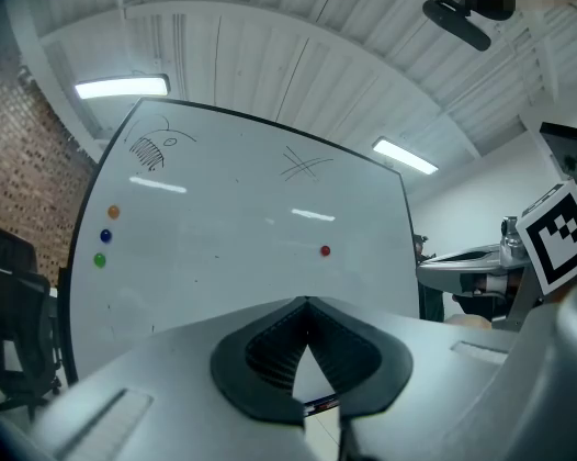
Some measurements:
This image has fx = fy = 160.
<question>Does pixel (324, 166) lie beyond 400 mm of the camera? (Y/N)</question>
<answer>Y</answer>
<question>Does the red magnet seen at (325, 251) lie beyond 210 mm of the camera? (Y/N)</question>
<answer>Y</answer>
<question>Does pixel (457, 223) lie beyond 1200 mm of the camera? (Y/N)</question>
<answer>Y</answer>
<question>Does pixel (452, 136) lie beyond 700 mm of the camera? (Y/N)</question>
<answer>Y</answer>
<question>Does pixel (308, 200) lie beyond 830 mm of the camera? (Y/N)</question>
<answer>N</answer>
